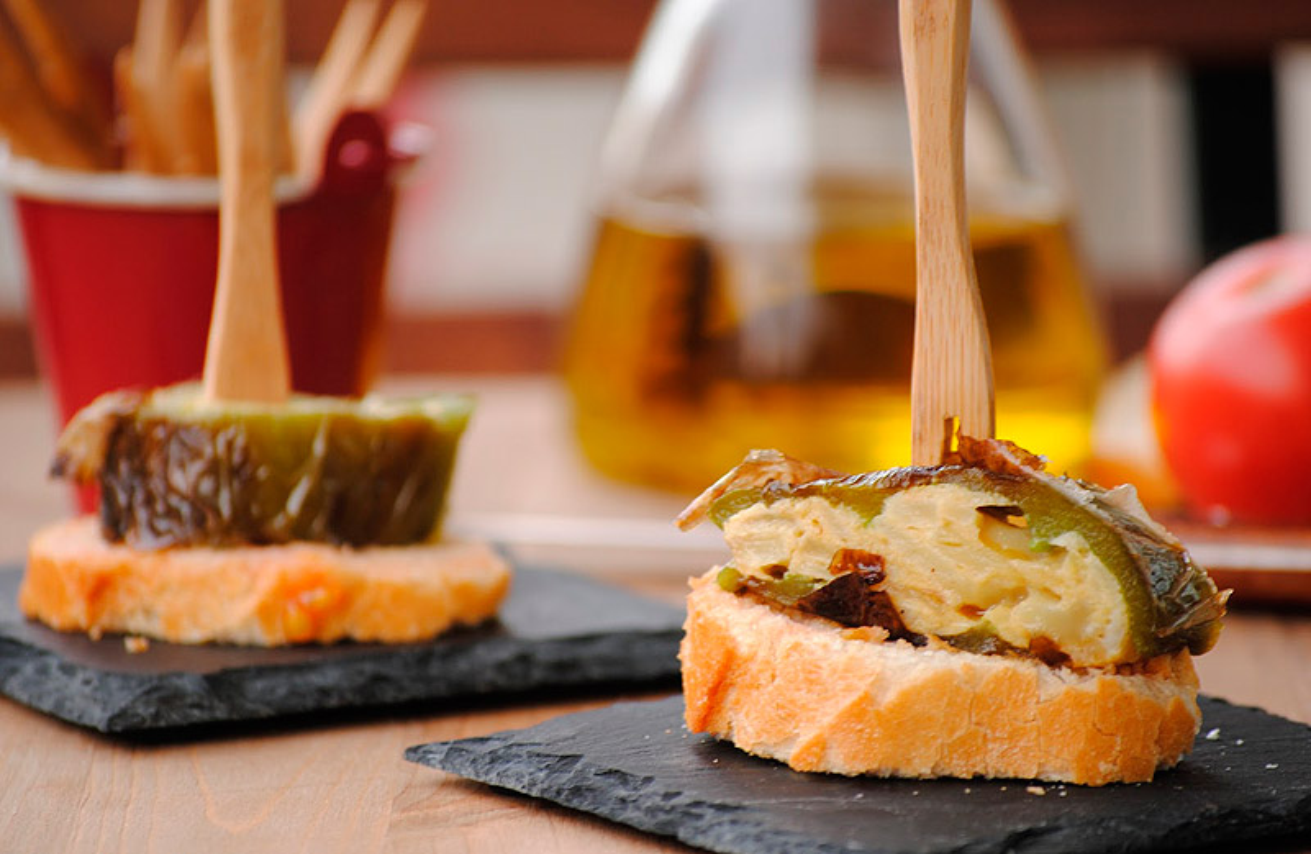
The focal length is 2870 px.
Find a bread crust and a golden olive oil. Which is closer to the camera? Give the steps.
Bread crust: at (921, 704), depth ≈ 33.5 cm
Golden olive oil: at (812, 336), depth ≈ 50.9 cm
Comparison: 33.5 < 50.9
Answer: bread crust
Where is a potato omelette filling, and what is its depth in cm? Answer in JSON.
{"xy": [964, 554], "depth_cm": 33.7}
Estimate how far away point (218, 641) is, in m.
0.399
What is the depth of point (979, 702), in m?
0.336
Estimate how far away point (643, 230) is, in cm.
53.2
